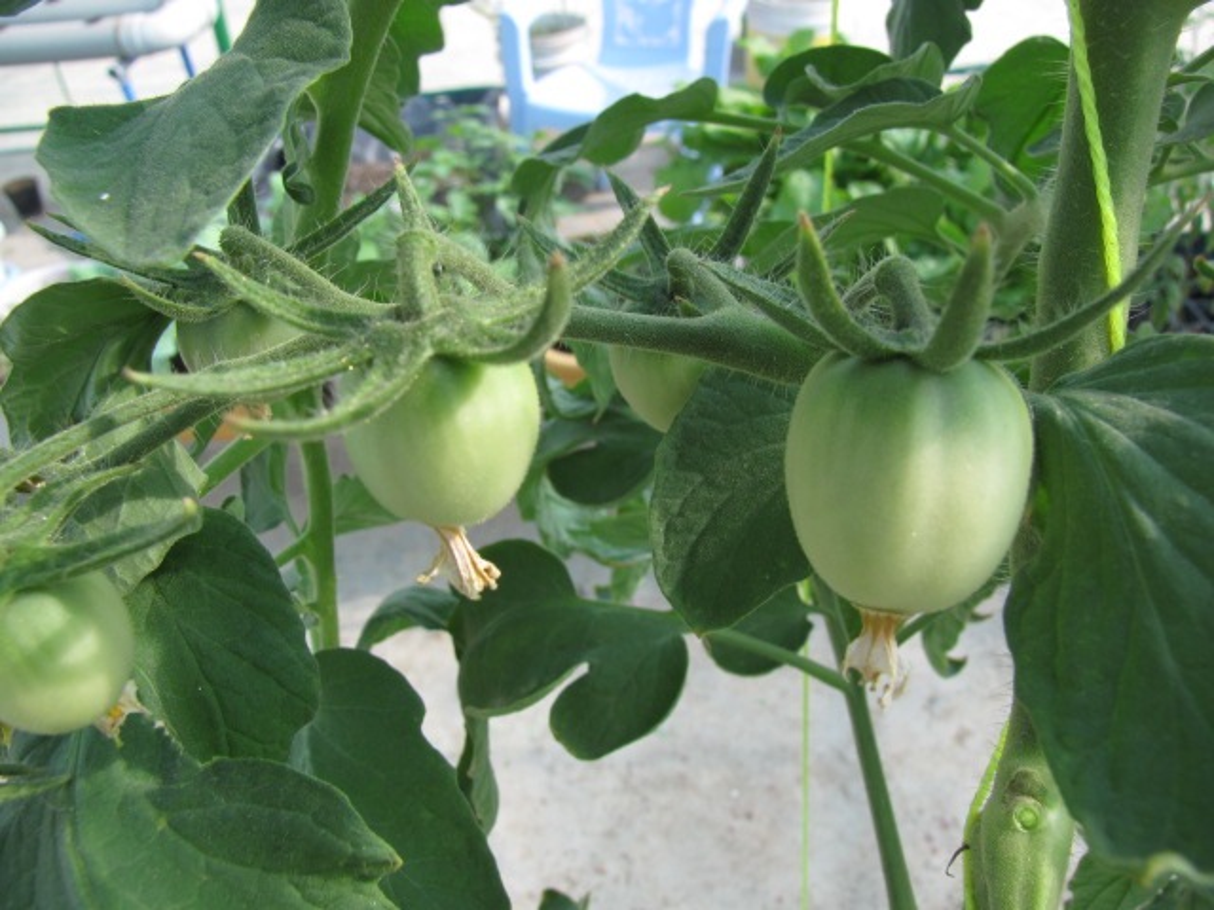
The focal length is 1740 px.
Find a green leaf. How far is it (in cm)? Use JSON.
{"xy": [725, 503], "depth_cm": 27.9}
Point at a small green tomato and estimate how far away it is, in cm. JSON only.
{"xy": [655, 382], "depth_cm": 29.5}
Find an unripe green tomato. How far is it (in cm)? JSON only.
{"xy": [907, 478], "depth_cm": 23.1}
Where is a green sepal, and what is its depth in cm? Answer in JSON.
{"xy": [262, 372], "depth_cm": 22.7}
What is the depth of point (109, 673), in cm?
26.6
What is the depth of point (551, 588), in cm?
41.1
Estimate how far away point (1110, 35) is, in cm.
26.8
